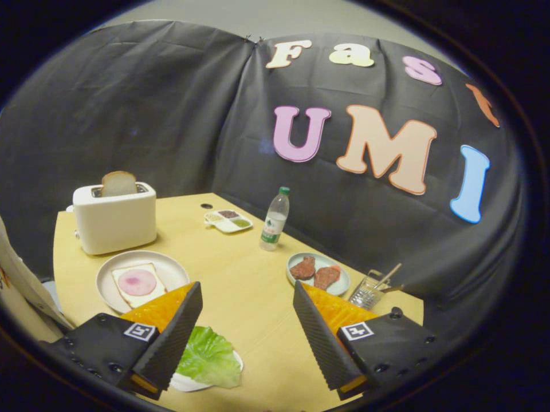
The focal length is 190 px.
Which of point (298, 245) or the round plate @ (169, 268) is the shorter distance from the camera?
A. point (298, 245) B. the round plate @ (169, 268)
B
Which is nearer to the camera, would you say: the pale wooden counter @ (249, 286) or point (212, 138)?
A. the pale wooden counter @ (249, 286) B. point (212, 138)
A
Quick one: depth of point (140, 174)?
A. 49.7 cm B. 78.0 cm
B
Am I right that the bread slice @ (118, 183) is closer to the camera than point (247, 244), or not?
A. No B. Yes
B
